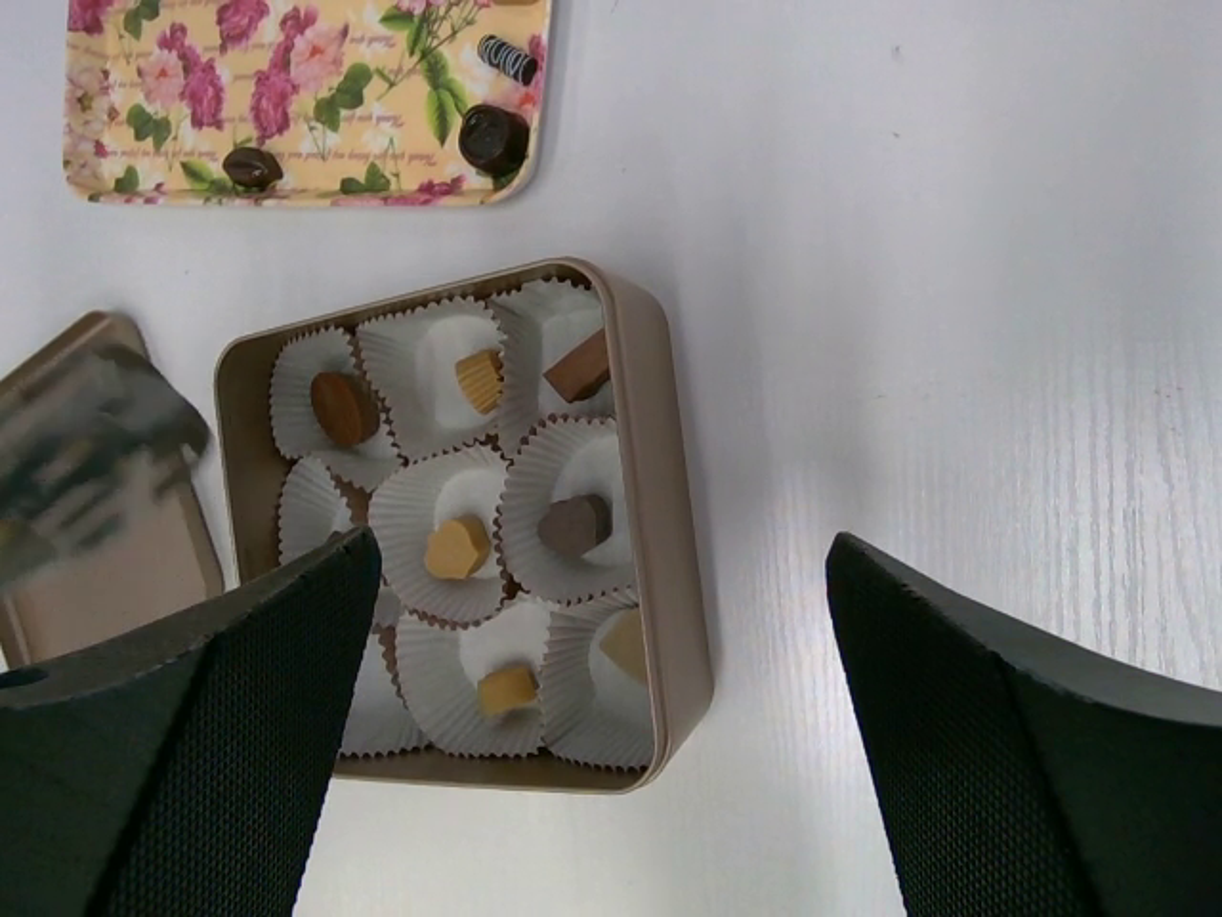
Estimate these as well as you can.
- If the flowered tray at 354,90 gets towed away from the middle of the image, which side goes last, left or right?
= right
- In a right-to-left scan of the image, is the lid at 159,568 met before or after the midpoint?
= after
